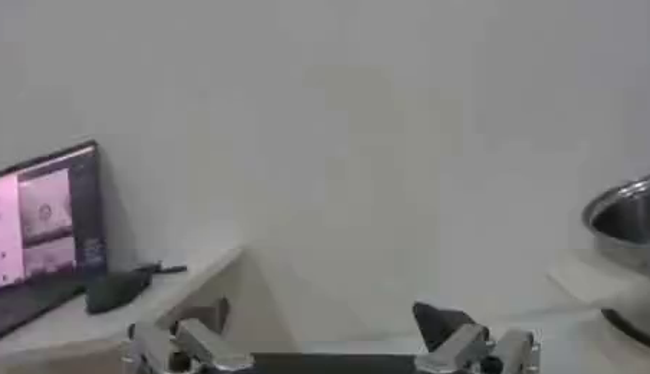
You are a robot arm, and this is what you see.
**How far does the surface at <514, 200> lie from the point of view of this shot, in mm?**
708 mm

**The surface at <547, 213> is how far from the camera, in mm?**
699 mm

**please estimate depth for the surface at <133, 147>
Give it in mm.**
868 mm

